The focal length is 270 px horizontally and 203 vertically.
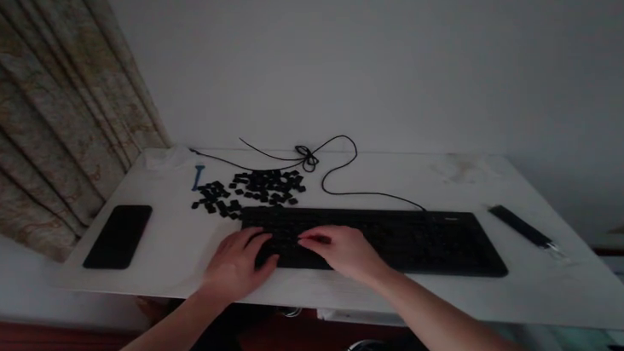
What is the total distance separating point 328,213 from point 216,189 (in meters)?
0.24

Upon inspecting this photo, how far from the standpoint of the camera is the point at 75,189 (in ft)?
1.21

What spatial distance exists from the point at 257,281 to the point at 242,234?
0.307ft

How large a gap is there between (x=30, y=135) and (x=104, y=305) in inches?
21.56

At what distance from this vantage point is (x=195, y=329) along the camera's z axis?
30.0cm

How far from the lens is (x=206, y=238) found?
1.467ft

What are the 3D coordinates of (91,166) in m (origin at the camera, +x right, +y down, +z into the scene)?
(-0.392, -0.021, 0.404)

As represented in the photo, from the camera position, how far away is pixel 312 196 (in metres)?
0.55

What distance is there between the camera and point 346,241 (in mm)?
381

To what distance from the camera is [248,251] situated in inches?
15.39

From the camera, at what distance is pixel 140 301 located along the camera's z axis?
691mm

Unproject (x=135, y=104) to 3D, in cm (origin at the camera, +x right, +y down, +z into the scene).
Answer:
(-35.9, -19.3, 48.6)

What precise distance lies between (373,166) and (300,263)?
338 millimetres

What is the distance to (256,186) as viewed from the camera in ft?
1.84

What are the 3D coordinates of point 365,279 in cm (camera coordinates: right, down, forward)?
(6.2, 17.1, 34.6)

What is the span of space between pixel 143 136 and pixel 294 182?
0.39 meters

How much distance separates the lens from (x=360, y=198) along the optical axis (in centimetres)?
56.2
